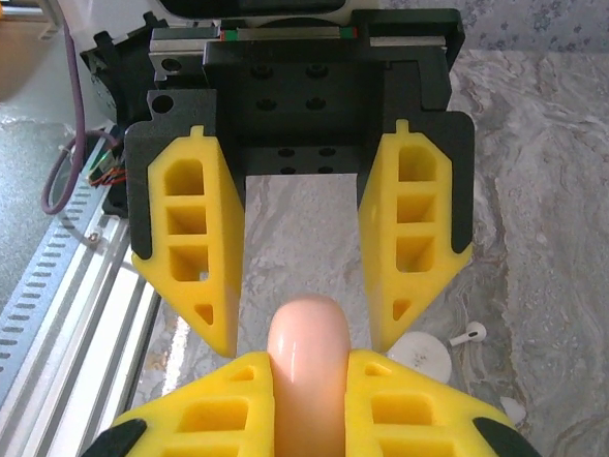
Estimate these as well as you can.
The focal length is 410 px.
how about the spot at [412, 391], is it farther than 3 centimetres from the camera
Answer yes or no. yes
